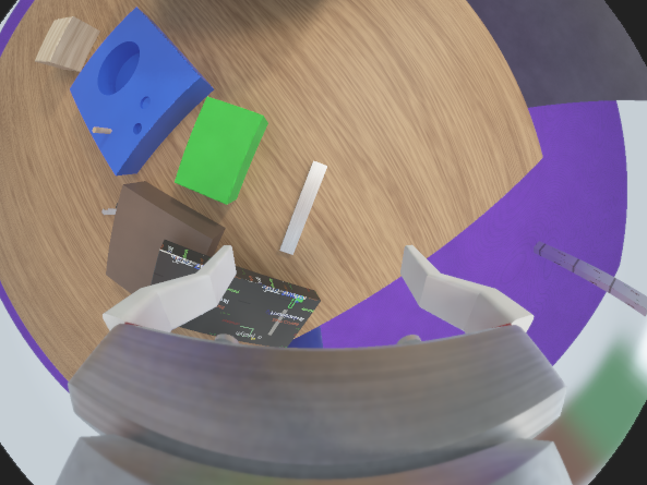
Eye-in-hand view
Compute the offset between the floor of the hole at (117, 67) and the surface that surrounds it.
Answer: about 3 centimetres
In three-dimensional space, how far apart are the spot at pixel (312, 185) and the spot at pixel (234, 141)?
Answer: about 7 centimetres
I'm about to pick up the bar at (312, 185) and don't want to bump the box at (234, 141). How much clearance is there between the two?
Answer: about 4 centimetres
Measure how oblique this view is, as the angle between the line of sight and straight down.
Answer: about 19°
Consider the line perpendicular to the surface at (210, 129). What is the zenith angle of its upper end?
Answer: about 0°
